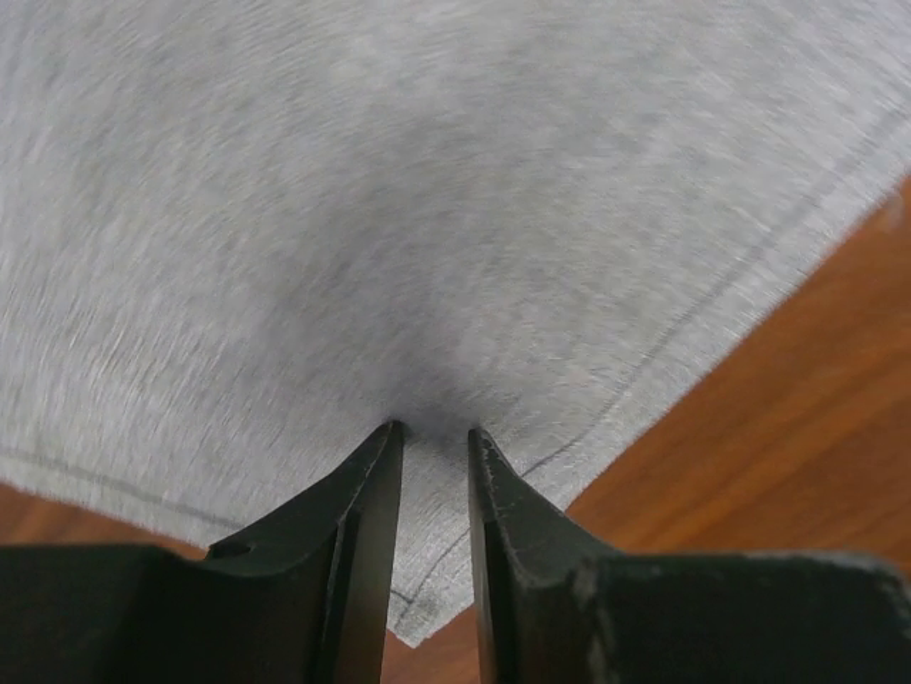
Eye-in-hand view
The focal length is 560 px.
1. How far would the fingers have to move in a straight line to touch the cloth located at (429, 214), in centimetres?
5.9
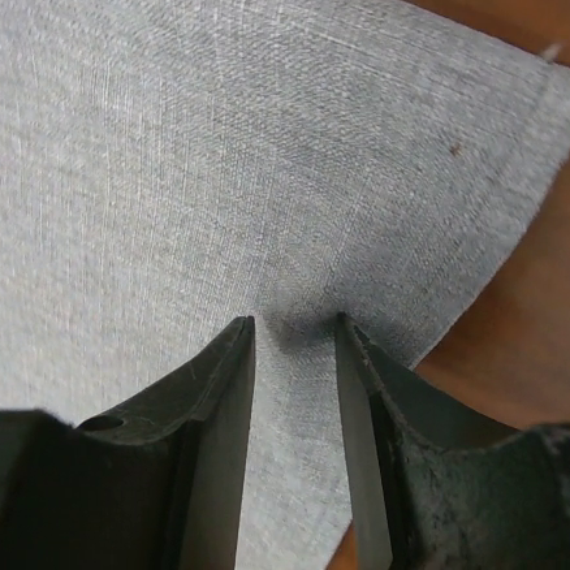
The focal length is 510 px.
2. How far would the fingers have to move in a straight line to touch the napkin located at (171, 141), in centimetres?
6.4
